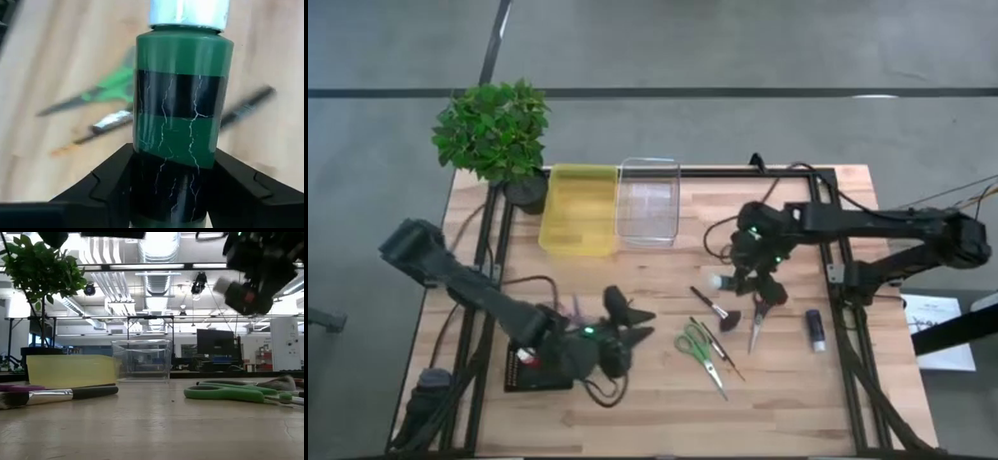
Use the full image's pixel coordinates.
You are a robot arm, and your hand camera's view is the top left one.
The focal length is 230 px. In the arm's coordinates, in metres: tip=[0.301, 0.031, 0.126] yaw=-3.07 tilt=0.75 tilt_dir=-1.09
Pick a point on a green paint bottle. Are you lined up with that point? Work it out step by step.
Green paint bottle: at (184, 124)
Going straight down, the gripper lands at: (172, 154)
Error right in the image ≈ 0.013 m
Error up in the image ≈ 0.005 m
Image right, in the arm's axes = (cos(yaw), sin(yaw)) = (cos(-3.07), sin(-3.07)) = (-0.997, -0.072)
Image up, in the arm's axes = (-sin(yaw), cos(yaw)) = (0.072, -0.997)
Move = error right * image right + error up * image up = 0.013 * (-0.997, -0.072) + 0.005 * (0.072, -0.997) = (-0.013, -0.006) m
Goal = tip + move = (0.301, 0.031) + (-0.013, -0.006) = (0.288, 0.025) m
Length of the move = sqrt((-0.013)^2 + (-0.006)^2) = 0.014 m
Lined up (within 0.02 m)? 0.014 < 0.02, so yes
